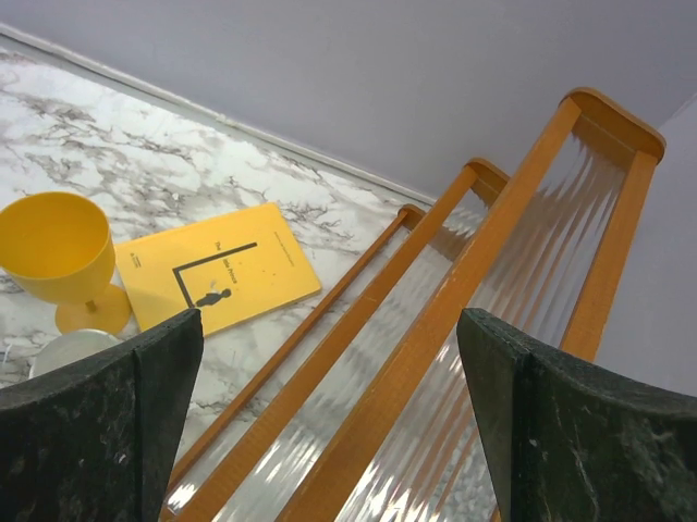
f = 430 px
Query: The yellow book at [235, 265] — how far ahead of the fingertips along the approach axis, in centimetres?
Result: 26 centimetres
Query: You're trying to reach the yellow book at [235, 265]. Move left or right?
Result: left
